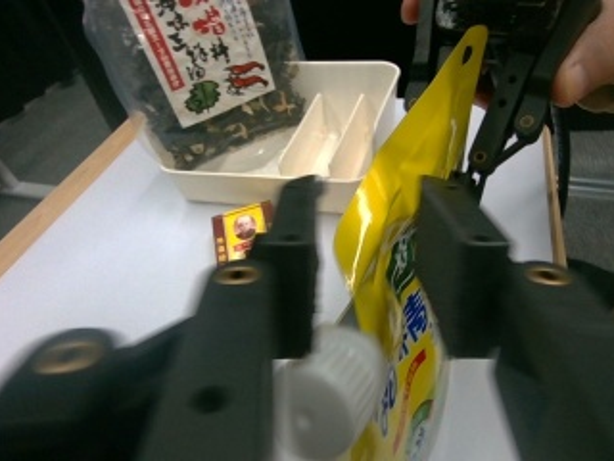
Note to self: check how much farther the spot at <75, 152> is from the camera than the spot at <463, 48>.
approximately 179.3cm
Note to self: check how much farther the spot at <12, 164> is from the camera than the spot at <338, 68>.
approximately 150.2cm
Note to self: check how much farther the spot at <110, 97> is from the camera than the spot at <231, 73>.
approximately 100.1cm
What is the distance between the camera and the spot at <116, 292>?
approximately 39.3cm
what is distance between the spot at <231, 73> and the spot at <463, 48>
approximately 31.2cm
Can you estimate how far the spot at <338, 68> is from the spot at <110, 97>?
approximately 120.5cm
